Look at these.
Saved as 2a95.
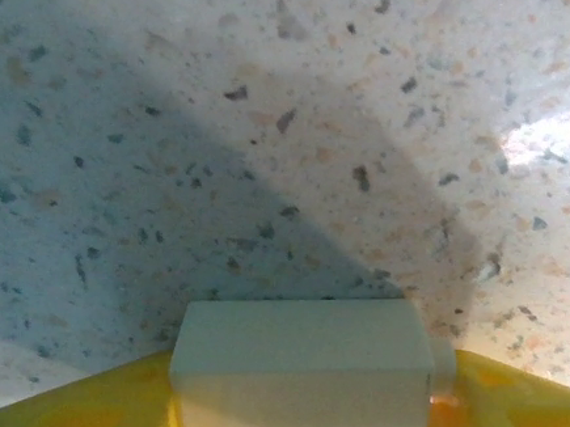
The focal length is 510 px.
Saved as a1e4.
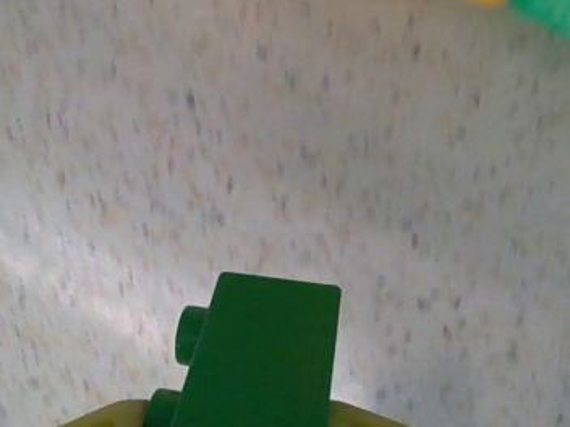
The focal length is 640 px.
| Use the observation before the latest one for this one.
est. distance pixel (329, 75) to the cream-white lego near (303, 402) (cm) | 5 |
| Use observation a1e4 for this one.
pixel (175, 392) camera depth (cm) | 9 |
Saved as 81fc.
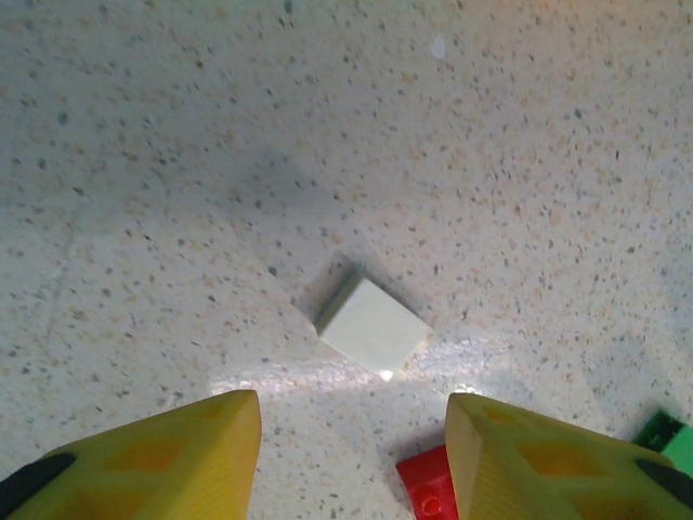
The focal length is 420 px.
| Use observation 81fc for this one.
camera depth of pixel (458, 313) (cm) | 20 |
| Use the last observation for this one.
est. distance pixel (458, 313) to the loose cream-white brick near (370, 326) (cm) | 5 |
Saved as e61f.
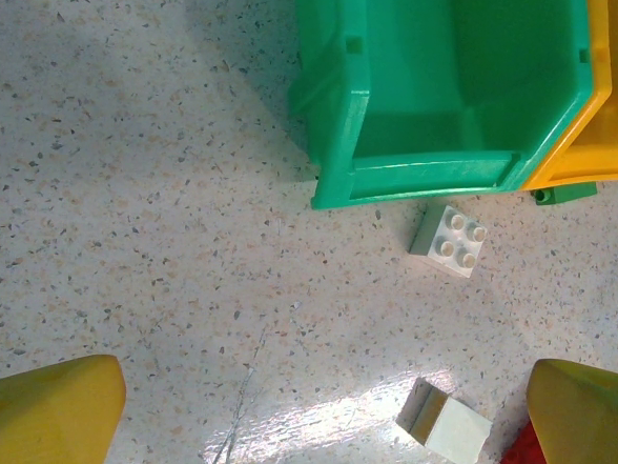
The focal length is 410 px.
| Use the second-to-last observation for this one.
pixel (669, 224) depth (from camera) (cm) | 21 |
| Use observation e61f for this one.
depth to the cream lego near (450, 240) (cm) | 23 |
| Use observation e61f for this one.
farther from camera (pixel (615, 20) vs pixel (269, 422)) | pixel (615, 20) |
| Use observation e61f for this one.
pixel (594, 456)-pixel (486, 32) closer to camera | pixel (594, 456) |
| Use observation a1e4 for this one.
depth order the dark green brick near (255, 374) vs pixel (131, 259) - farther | pixel (131, 259) |
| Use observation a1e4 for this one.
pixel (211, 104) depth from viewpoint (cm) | 20 |
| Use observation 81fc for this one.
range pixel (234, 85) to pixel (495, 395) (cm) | 19 |
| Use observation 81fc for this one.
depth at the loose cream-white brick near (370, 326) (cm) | 18 |
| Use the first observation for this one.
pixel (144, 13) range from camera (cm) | 6 |
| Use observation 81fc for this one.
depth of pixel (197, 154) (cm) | 17 |
